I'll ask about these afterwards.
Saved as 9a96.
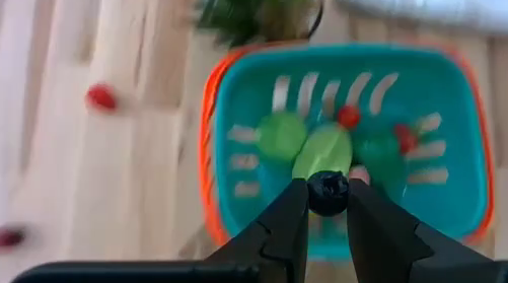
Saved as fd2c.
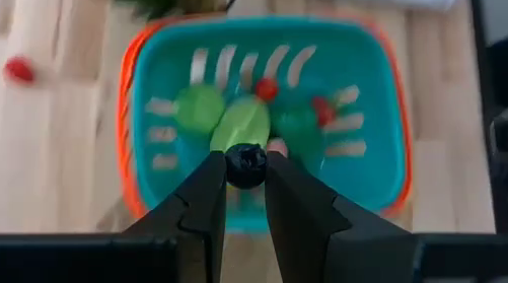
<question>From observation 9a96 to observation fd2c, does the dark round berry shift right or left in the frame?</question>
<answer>Left</answer>
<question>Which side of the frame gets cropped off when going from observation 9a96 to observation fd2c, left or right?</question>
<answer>Left</answer>
